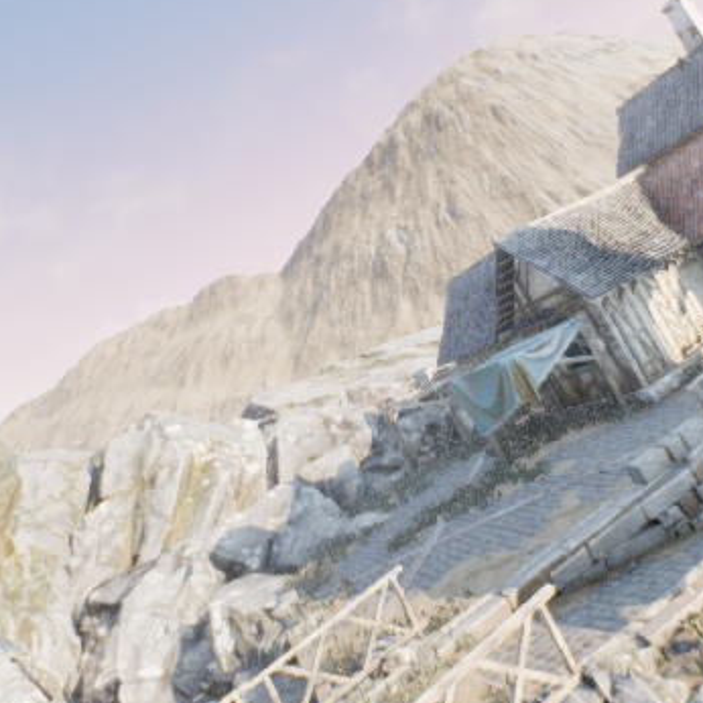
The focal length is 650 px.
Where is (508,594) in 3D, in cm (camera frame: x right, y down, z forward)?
(279, 407, 1172)

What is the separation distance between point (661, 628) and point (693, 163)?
1793 cm

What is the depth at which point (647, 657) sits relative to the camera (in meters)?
7.98

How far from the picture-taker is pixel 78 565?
26.1m

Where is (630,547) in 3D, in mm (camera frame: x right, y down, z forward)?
(5277, 3558, 12357)

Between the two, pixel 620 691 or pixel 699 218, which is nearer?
pixel 620 691

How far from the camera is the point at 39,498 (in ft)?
93.7

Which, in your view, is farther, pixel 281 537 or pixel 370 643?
pixel 281 537

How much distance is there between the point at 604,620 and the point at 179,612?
16515 mm

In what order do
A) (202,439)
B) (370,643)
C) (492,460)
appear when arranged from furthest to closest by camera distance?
(202,439) → (492,460) → (370,643)

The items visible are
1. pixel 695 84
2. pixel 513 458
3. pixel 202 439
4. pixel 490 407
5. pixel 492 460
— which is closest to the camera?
pixel 490 407

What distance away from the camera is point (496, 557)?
14.1 metres

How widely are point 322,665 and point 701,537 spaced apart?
7.68m

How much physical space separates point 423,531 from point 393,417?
28.1ft

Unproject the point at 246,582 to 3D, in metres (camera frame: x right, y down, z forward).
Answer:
(-3.13, 7.01, 22.05)

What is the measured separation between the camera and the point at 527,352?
709 inches

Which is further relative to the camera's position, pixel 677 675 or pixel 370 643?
pixel 370 643

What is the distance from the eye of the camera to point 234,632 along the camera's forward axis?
19194mm

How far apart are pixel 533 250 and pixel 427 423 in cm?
1195

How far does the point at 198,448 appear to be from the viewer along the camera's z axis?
95.6 feet

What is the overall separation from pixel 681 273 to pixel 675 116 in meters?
8.83

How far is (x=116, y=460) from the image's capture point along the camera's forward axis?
2934 centimetres

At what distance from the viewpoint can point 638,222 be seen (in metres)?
21.5
